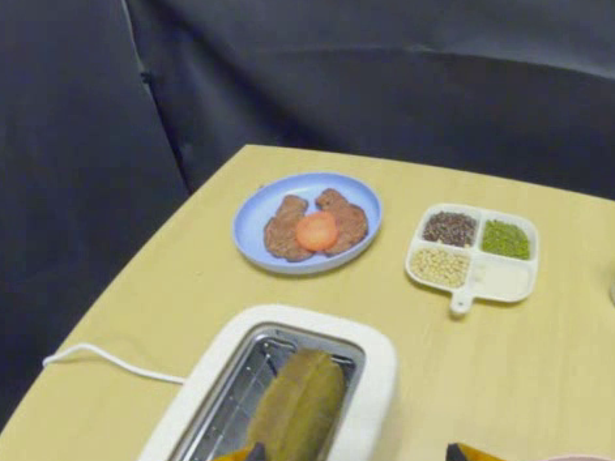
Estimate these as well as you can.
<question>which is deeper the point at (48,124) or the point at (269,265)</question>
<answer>The point at (48,124) is the farther one.</answer>
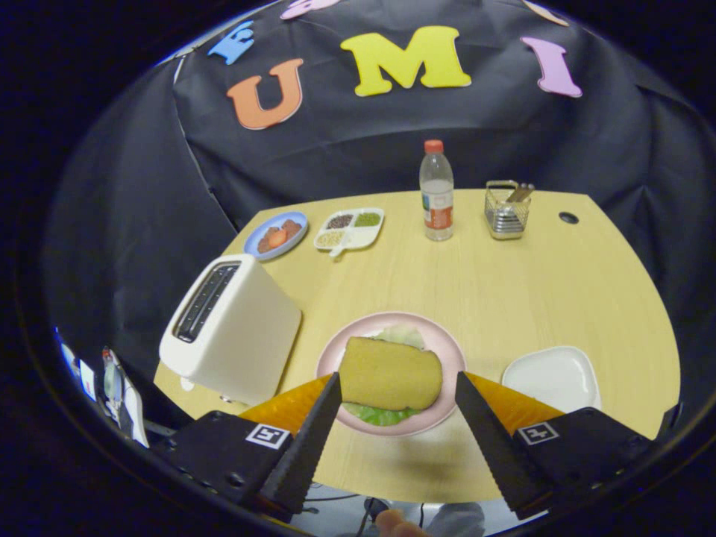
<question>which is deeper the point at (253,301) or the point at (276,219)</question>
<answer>The point at (276,219) is the farther one.</answer>
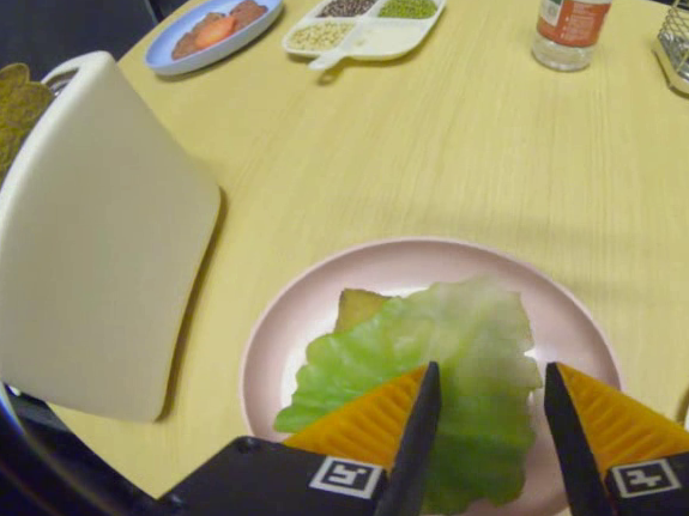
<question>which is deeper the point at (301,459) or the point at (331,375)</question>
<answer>The point at (331,375) is the farther one.</answer>
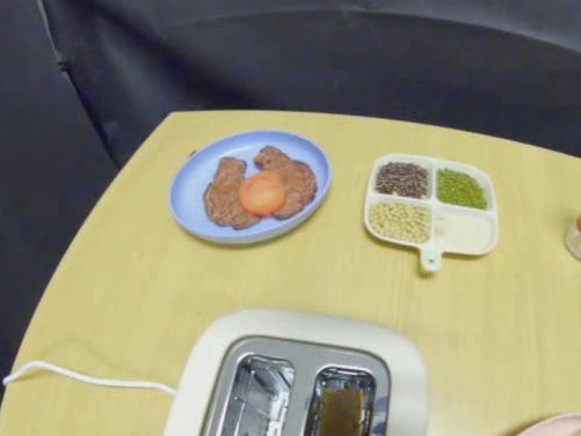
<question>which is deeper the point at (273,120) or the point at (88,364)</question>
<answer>The point at (273,120) is the farther one.</answer>
